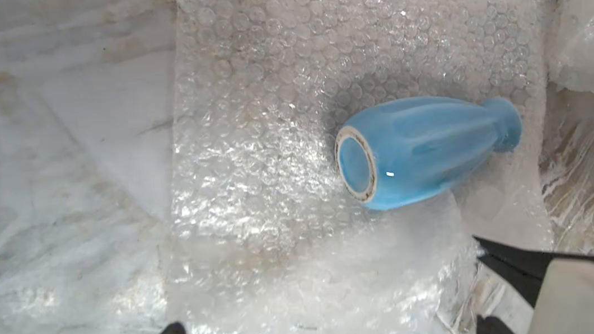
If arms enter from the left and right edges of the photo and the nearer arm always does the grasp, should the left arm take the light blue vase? no
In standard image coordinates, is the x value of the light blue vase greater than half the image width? yes
